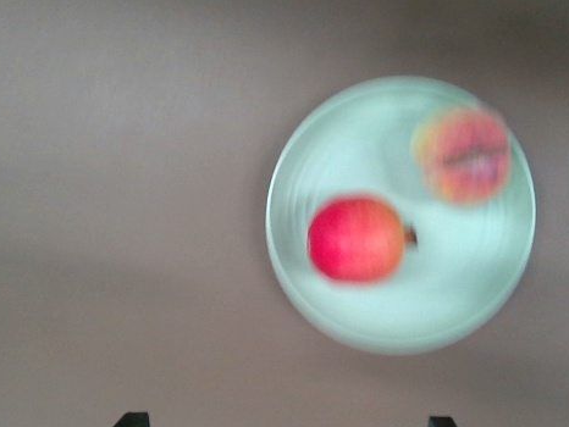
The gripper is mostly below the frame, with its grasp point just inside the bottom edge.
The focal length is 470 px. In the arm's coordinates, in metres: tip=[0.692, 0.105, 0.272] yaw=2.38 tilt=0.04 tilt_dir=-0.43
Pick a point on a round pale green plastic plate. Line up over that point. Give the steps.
Round pale green plastic plate: pixel (333, 308)
Spot straight below the gripper: (321, 282)
Error right in the picture ≈ 0.011 m
Error up in the picture ≈ -0.024 m
Picture right, in the arm's axes = (cos(yaw), sin(yaw)) = (cos(2.38), sin(2.38)) = (-0.724, 0.690)
Picture up, in the arm's axes = (-sin(yaw), cos(yaw)) = (-0.690, -0.724)
Move = error right * picture right + error up * picture up = 0.011 * (-0.724, 0.690) + (-0.024) * (-0.690, -0.724) = (0.009, 0.025) m
New position = tip + move = (0.692, 0.105) + (0.009, 0.025) = (0.701, 0.130) m
Length of the move = sqrt(0.009^2 + 0.025^2) = 0.027 m
Lined up before moving (within 0.02 m)? 0.027 >= 0.02, so no
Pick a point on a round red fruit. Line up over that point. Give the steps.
Round red fruit: pixel (354, 238)
Spot straight below the gripper: (321, 282)
Error right in the picture ≈ 0.029 m
Error up in the picture ≈ 0.045 m
Picture right, in the arm's axes = (cos(yaw), sin(yaw)) = (cos(2.38), sin(2.38)) = (-0.724, 0.690)
Picture up, in the arm's axes = (-sin(yaw), cos(yaw)) = (-0.690, -0.724)
Move = error right * picture right + error up * picture up = 0.029 * (-0.724, 0.690) + 0.045 * (-0.690, -0.724) = (-0.052, -0.013) m
New position = tip + move = (0.692, 0.105) + (-0.052, -0.013) = (0.640, 0.092) m
Length of the move = sqrt((-0.052)^2 + (-0.013)^2) = 0.054 m
Lined up before moving (within 0.02 m)? 0.054 >= 0.02, so no
